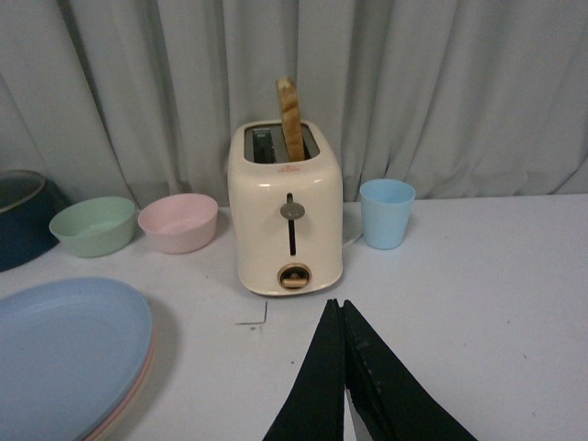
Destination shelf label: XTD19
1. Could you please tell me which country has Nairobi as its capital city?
Nairobi is the capital city of Kenya.
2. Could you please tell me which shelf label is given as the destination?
XTD19
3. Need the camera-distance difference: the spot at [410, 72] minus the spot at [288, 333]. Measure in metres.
0.103
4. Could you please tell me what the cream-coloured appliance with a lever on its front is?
It is a toaster.
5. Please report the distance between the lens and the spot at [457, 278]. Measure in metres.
0.485
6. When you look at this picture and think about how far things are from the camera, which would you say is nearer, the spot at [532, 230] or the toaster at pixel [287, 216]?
toaster at pixel [287, 216]
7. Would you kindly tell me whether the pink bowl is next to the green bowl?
Yes, the pink bowl is right next to the green one.
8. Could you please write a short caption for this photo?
Pastel kitchenware is set out on a white surface in front of a pale curtain.
